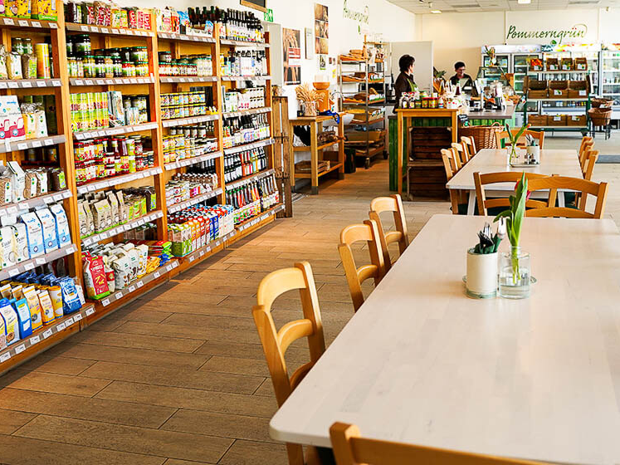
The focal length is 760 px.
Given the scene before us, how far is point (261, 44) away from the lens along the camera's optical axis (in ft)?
24.0

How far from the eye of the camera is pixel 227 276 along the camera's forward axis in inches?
231

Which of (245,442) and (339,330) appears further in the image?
(339,330)

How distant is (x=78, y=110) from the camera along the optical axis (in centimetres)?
472

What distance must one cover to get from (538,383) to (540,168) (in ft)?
13.9

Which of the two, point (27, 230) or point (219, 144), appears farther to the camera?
point (219, 144)

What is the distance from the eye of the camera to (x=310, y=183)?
10.8 meters

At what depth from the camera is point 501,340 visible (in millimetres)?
2049

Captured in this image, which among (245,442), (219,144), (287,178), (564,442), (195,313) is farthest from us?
(287,178)

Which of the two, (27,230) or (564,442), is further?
(27,230)

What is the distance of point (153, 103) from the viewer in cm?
556

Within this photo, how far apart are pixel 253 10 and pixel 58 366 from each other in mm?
5697

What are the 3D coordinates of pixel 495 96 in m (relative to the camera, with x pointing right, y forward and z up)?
(2.57, 10.52, 1.88)

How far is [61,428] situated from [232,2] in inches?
227

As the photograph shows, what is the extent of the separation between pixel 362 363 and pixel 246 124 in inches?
223

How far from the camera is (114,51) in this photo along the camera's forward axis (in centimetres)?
527

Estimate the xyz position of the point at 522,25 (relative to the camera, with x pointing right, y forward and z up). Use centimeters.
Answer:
(582, 2076, 567)

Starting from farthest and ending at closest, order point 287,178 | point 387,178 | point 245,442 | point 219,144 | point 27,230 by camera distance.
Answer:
1. point 387,178
2. point 287,178
3. point 219,144
4. point 27,230
5. point 245,442

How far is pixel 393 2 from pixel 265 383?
15167 mm

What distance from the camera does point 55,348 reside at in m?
4.37

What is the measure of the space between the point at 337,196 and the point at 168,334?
535 centimetres

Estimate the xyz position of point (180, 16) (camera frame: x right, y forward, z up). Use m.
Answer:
(-1.01, 5.94, 1.69)

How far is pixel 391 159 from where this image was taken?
975cm
